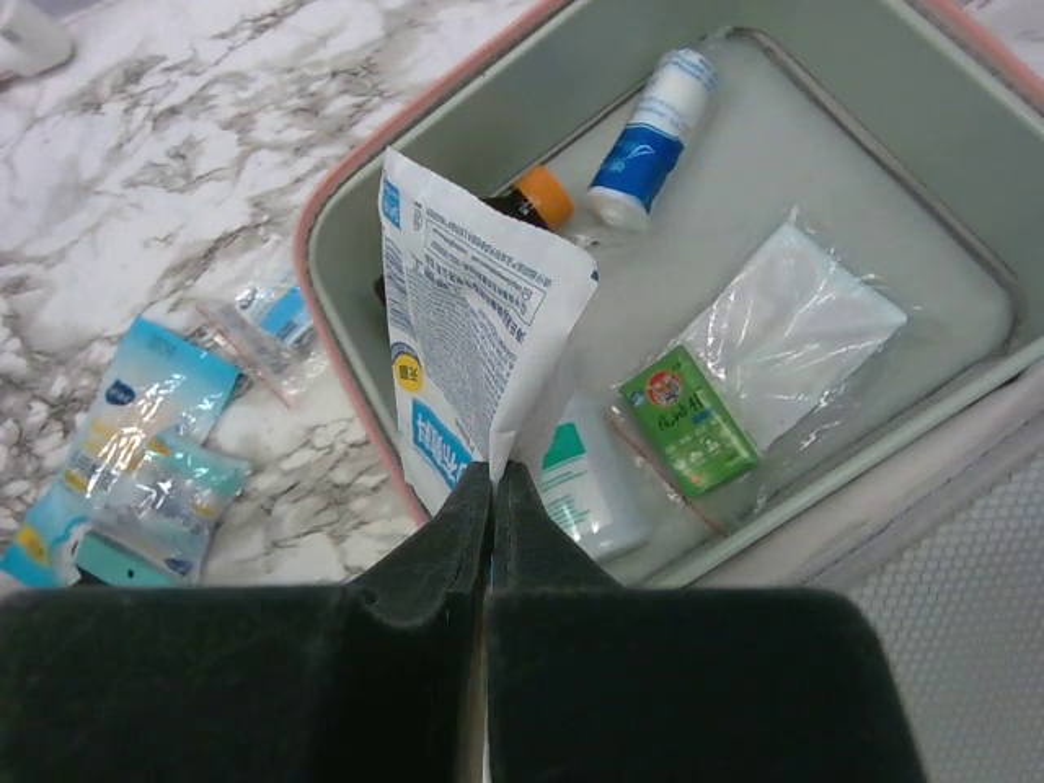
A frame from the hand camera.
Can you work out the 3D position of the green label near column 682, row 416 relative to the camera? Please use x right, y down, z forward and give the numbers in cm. 6.5, 0.9, 26.5
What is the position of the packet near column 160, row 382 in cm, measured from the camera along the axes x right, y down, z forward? -22.2, -0.8, 38.6
